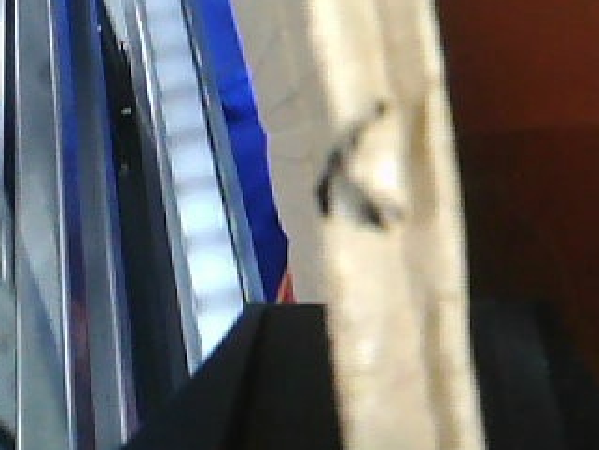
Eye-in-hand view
Looking at this photo, would you say the spot at pixel (430, 75) is nearer to the camera than the spot at pixel (249, 342)?
A: No
B: Yes
B

From the camera, how far is the spot at pixel (525, 314)?
A: 0.09 metres
B: 0.20 metres
A

How far into the scene is the spot at pixel (590, 348), counting from the camera?
A: 0.65 metres
B: 0.15 metres
C: 0.31 metres
B

Is the spot at pixel (323, 340) or is the spot at pixel (377, 279) the farther one from the camera?
A: the spot at pixel (377, 279)
B: the spot at pixel (323, 340)
B

Taking depth into account, what's the distance between the spot at pixel (590, 348) and the spot at pixel (538, 84)?
A: 0.02 metres
B: 0.05 metres
B

